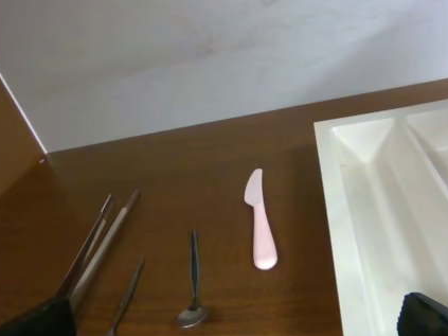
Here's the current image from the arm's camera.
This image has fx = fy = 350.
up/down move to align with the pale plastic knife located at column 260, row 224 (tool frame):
Down by 4.5 inches
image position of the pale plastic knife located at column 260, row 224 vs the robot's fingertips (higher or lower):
Higher
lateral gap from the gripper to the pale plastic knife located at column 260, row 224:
Right by 0.8 inches
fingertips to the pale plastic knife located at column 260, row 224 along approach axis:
9.1 inches
